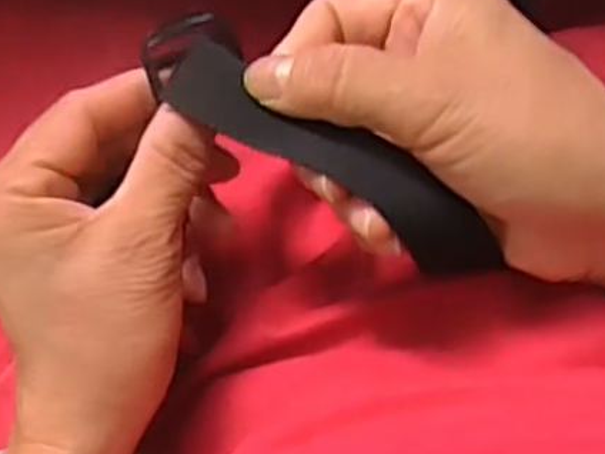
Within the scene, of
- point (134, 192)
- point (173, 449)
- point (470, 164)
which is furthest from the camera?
point (173, 449)

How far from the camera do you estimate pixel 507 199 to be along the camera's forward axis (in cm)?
24.7

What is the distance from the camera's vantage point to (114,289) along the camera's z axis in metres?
0.262

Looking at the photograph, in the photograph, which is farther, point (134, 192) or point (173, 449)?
point (173, 449)

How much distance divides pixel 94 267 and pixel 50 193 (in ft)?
0.090

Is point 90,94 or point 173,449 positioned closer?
point 90,94

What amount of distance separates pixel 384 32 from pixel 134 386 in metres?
0.134

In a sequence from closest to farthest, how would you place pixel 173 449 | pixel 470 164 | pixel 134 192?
1. pixel 470 164
2. pixel 134 192
3. pixel 173 449

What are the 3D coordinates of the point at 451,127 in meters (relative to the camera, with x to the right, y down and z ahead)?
(0.040, -0.026, 0.244)

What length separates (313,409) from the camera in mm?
267

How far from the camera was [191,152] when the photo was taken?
27.8 cm

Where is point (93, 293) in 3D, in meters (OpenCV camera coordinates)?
(-0.063, 0.020, 0.260)

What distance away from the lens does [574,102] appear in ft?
0.794

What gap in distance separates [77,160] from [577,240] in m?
0.154

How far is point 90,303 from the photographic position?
0.852 feet

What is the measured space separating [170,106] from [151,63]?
0.050 feet

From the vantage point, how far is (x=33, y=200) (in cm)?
26.4

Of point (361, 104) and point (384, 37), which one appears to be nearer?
point (361, 104)

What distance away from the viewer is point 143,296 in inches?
10.39

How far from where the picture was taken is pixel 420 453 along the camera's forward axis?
240 millimetres

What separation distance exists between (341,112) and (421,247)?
0.046 metres

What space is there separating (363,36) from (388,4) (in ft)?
0.039

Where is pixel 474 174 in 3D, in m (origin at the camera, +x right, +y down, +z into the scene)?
(0.047, -0.014, 0.246)
